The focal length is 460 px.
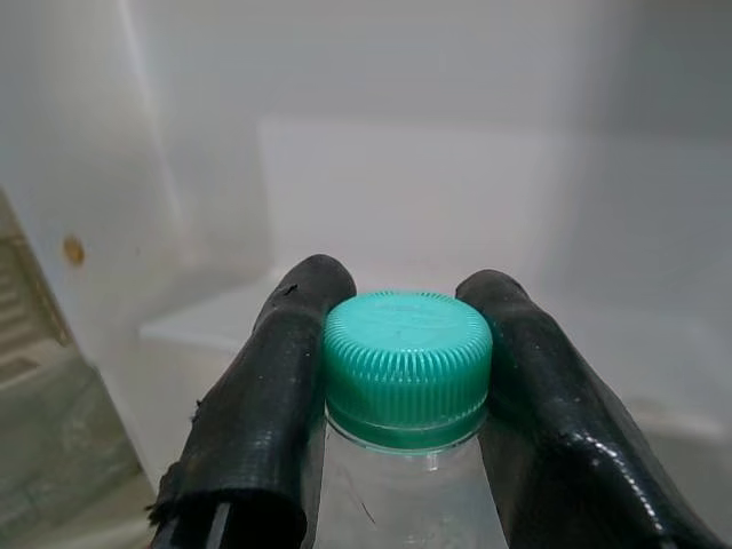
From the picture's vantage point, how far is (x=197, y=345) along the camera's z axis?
10.00 inches

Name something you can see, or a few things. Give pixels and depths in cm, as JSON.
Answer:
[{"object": "teal cap", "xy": [407, 355], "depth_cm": 6.9}]

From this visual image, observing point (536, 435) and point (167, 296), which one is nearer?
point (536, 435)

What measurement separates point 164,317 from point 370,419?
0.231 meters

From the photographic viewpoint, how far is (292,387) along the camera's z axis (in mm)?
62

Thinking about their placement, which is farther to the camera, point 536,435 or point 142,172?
point 142,172

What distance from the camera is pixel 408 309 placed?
0.272ft

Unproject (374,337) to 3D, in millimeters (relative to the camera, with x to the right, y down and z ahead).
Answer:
(1, 11, 73)

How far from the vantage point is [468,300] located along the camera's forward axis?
9.0 cm

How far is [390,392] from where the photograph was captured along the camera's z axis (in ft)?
0.223

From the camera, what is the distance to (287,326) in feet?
0.236

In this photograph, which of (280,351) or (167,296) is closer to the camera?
(280,351)

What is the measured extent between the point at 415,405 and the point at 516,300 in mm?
28

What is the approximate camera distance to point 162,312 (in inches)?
10.66

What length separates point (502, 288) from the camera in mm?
87

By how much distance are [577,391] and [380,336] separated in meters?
0.029

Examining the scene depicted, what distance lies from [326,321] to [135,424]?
282 millimetres

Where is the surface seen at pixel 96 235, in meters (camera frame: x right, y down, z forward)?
(-0.145, -0.018, 0.250)
